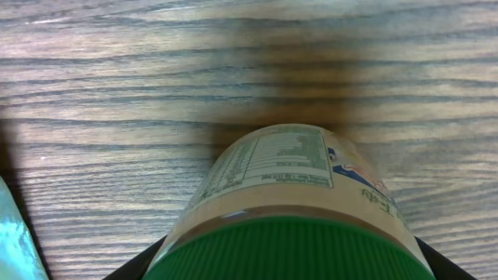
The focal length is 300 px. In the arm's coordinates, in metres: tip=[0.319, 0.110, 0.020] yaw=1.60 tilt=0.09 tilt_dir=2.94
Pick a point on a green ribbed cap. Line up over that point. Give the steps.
Green ribbed cap: pixel (289, 262)
Spot straight below the gripper: (294, 204)
Offset right in the image ≈ -0.001 m
Offset up in the image ≈ 0.025 m (measured in the arm's xy plane; from this camera angle, the point appears below the landing spot)
Image right, in the arm's axes = (cos(yaw), sin(yaw)) = (cos(1.60), sin(1.60)) = (-0.029, 1.000)
Image up, in the arm's axes = (-sin(yaw), cos(yaw)) = (-1.000, -0.029)
Move = offset right × image right + offset up × image up = -0.001 × (-0.029, 1.000) + 0.025 × (-1.000, -0.029) = (-0.025, -0.002) m
New position = tip + move = (0.319, 0.110) + (-0.025, -0.002) = (0.294, 0.108) m
Distance to move = √((-0.025)² + (-0.002)²) = 0.025 m
Lined up already (within 0.02 m)? 0.025 ≥ 0.02, so no
